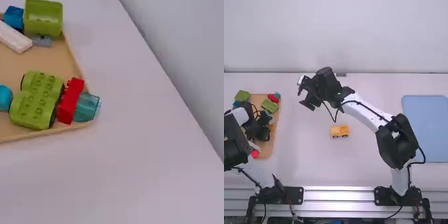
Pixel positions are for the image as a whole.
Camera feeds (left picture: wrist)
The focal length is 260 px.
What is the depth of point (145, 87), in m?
0.454
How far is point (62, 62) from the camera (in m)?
0.442
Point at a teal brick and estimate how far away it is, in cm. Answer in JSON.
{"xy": [87, 106], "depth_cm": 36.5}
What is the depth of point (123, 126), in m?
0.399
